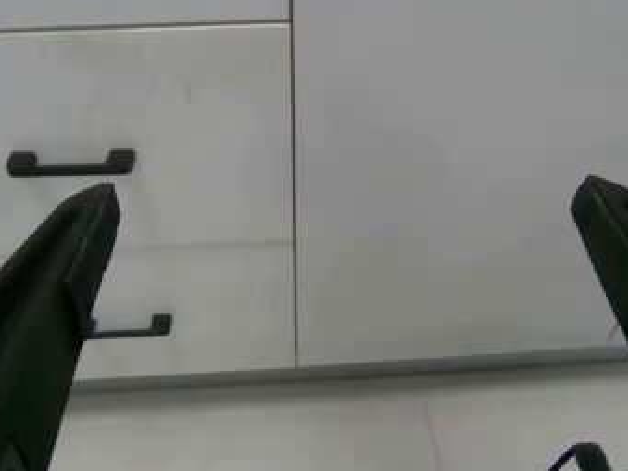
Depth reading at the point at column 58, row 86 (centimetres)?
46.9 cm
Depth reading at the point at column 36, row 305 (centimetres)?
9.4 cm
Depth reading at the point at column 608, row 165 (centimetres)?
56.5 cm
